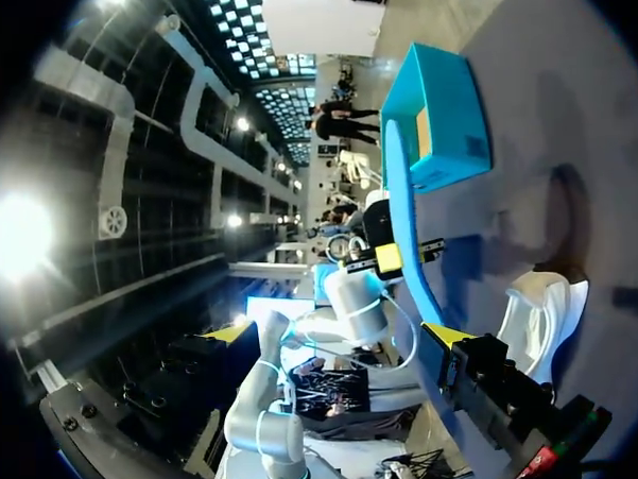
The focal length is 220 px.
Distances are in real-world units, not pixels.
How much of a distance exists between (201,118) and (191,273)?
13.712 feet

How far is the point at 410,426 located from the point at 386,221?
10.186 ft

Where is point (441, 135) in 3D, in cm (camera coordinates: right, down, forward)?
(20.9, -18.6, 31.9)

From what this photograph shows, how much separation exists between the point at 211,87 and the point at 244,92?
172.4 centimetres

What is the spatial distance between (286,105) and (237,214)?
4.096 m

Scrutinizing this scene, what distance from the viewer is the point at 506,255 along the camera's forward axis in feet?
0.943

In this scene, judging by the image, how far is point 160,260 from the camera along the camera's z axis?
429.7 cm

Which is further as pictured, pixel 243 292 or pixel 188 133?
pixel 243 292

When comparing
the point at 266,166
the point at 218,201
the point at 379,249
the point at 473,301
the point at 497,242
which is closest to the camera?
the point at 379,249

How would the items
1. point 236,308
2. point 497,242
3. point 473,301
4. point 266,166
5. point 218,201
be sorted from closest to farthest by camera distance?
point 497,242
point 473,301
point 218,201
point 236,308
point 266,166

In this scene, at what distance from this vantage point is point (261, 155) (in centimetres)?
750.2

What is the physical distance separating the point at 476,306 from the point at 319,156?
7.233 metres

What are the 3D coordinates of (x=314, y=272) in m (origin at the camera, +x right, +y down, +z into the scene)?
(-0.067, 0.500, 3.380)

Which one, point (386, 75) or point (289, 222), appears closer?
point (386, 75)

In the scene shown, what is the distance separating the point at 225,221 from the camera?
672.6 centimetres

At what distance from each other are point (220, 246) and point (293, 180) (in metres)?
3.374

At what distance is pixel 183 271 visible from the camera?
495.7 cm

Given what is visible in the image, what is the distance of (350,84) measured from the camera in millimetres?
5652

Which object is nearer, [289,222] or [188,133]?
[188,133]

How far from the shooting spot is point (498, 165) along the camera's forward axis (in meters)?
0.298

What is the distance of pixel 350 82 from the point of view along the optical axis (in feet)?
18.411

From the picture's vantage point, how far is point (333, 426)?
85.41 inches

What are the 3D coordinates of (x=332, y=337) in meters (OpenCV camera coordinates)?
(0.031, 0.239, 0.511)
